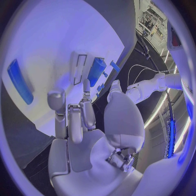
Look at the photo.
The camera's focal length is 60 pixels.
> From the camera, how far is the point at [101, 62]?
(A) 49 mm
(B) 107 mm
B
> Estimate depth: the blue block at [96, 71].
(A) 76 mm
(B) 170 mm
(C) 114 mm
C
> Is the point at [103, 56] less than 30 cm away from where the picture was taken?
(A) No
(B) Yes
B
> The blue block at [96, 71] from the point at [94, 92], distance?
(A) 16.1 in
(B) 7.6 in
B
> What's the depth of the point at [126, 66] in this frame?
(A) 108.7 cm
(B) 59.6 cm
B
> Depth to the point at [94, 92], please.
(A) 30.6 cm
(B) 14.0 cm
A
